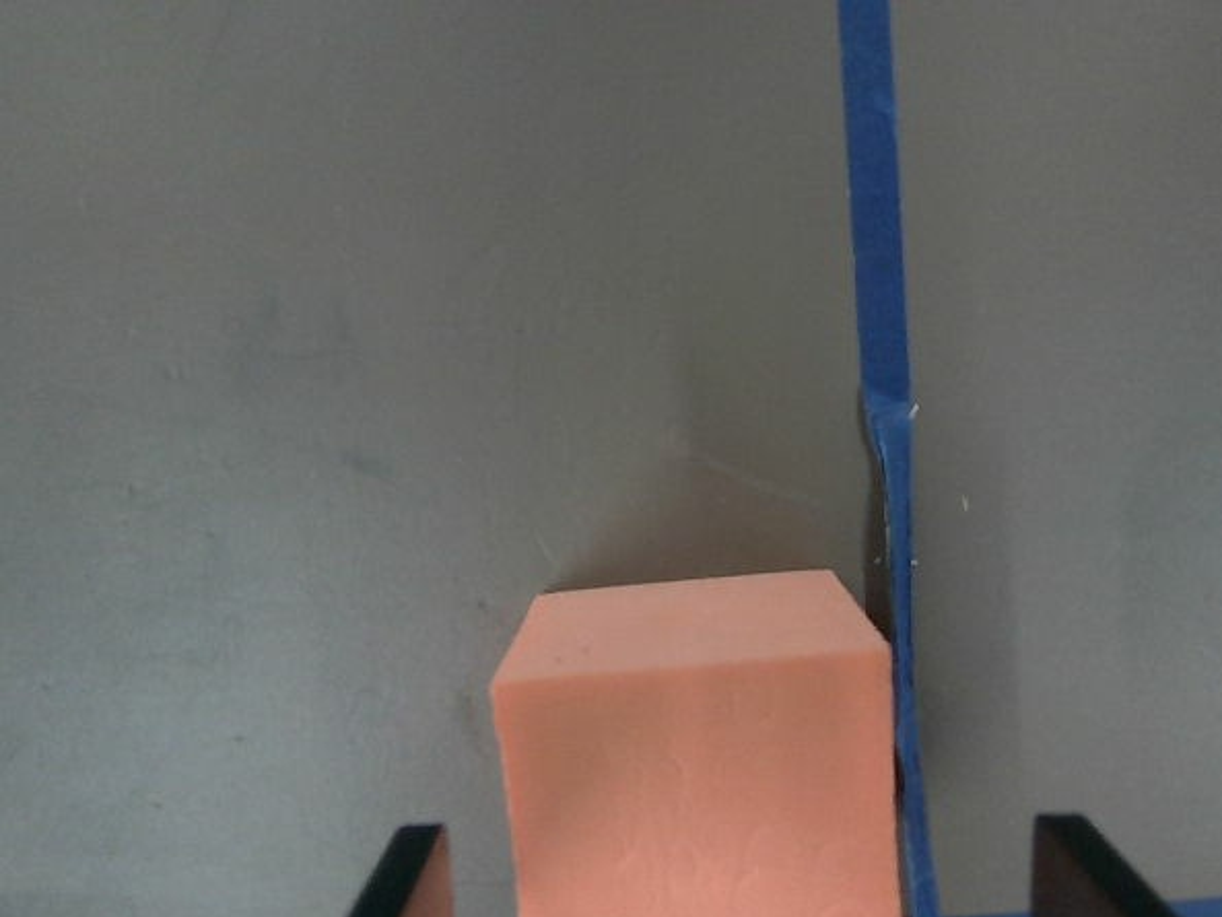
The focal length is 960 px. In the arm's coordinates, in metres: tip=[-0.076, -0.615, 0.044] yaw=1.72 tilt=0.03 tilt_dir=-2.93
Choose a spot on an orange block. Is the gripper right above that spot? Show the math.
Orange block: pixel (693, 726)
Where the gripper would land: (735, 841)
Error right in the image ~ -0.007 m
Error up in the image ~ 0.025 m
Image right, in the arm's axes = (cos(yaw), sin(yaw)) = (cos(1.72), sin(1.72)) = (-0.149, 0.989)
Image up, in the arm's axes = (-sin(yaw), cos(yaw)) = (-0.989, -0.149)
Move = error right * image right + error up * image up = -0.007 * (-0.149, 0.989) + 0.025 * (-0.989, -0.149) = (-0.024, -0.011) m
New position = tip + move = (-0.076, -0.615) + (-0.024, -0.011) = (-0.100, -0.626) m
Length of the move = sqrt((-0.024)**2 + (-0.011)**2) = 0.026 m
Lined up (within 0.02 m)? 0.026 >= 0.02, so no
